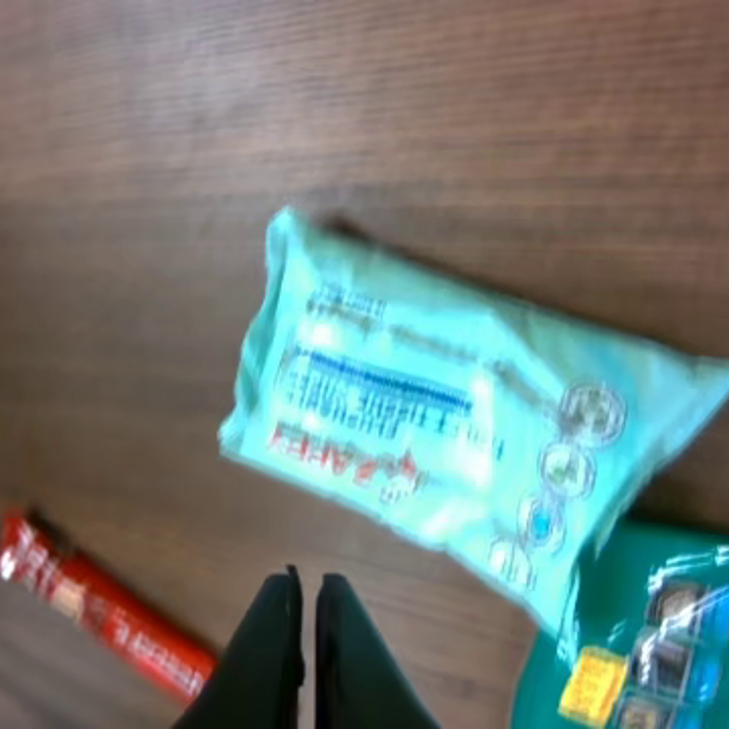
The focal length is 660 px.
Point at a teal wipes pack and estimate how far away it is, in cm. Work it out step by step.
Location: (482, 418)
Opposite edges: (242, 361), (634, 496)
Size in pixels = sqrt((634 - 242)^2 + (496 - 361)^2) = 415 px
Physical size: about 11.2 cm
Distance = focal length * physical size / size in pixels = 660 * 11.2 / 415 = 17.8 cm
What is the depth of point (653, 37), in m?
0.152
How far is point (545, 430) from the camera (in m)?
0.163
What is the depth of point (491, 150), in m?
0.174
